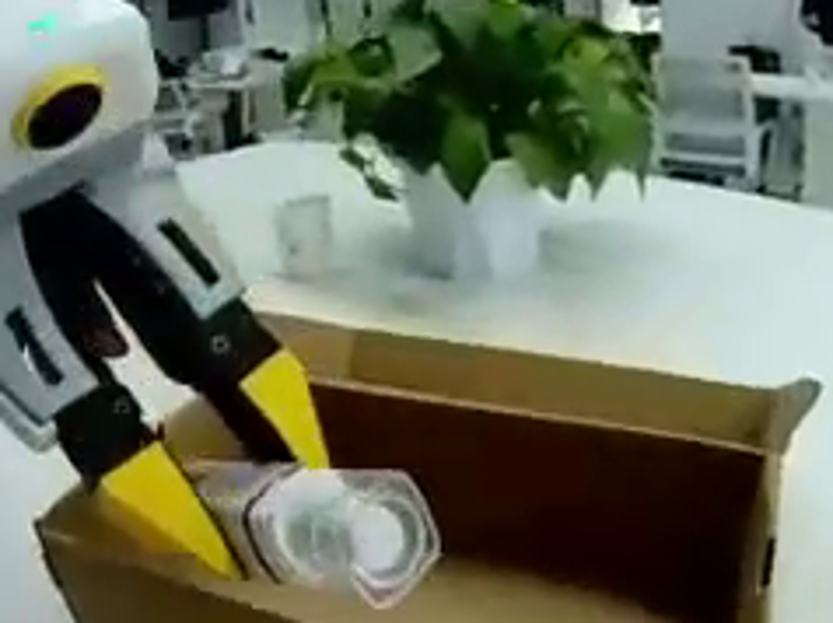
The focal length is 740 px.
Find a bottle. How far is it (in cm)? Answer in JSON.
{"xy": [337, 530], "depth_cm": 17.0}
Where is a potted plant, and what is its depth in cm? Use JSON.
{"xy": [491, 103], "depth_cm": 64.7}
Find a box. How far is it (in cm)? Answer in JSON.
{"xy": [600, 495], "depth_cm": 34.0}
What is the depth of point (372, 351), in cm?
54.7
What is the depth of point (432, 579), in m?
0.370
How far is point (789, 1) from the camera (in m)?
4.345
